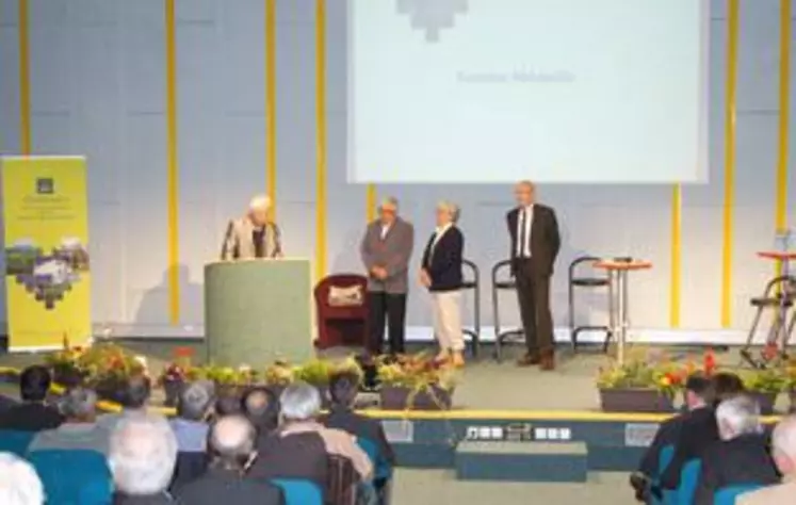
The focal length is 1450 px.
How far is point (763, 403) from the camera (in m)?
8.648
